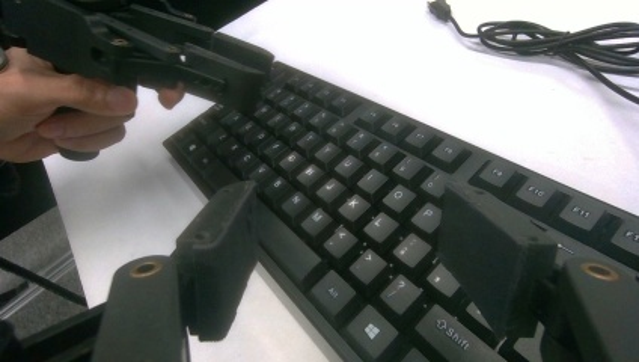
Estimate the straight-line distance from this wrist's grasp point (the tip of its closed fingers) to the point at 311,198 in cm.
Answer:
8.0

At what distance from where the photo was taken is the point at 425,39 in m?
0.30

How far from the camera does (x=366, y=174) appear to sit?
18.5 cm

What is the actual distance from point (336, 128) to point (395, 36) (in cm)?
15.9

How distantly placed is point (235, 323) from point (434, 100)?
202mm

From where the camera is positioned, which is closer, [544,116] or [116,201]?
[544,116]

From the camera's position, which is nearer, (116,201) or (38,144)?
(38,144)

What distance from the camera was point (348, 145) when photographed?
0.20m

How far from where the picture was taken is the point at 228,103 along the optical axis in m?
0.18

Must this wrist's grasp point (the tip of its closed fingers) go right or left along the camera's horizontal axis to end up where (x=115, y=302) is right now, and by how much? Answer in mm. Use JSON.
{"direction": "left", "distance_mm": 43}

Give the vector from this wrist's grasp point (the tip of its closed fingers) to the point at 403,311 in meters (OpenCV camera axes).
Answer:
(0.026, 0.047, 0.022)

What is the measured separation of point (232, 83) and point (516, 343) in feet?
0.56

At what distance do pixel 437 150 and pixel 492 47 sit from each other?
0.465 ft

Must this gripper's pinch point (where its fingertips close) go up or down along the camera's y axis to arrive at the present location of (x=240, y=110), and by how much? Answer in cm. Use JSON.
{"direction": "up", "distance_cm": 4.6}

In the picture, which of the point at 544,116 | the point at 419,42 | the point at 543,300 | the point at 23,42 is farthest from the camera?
the point at 419,42

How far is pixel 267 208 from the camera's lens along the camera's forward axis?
19.1 cm

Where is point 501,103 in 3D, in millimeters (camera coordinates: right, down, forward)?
(127, -54, 226)

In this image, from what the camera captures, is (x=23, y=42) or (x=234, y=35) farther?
(x=234, y=35)

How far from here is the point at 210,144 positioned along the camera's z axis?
0.25 meters

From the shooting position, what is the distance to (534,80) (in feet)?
0.76

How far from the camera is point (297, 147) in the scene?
21.8cm

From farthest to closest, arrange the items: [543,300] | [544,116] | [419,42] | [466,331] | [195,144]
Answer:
[419,42] → [195,144] → [544,116] → [466,331] → [543,300]

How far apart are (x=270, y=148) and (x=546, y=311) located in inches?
7.20

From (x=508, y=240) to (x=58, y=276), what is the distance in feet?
4.58

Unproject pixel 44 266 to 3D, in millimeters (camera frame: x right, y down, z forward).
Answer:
(-952, 296, 1128)

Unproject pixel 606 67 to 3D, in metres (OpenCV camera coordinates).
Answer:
(0.192, -0.076, 0.218)

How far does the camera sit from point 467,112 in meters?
0.23
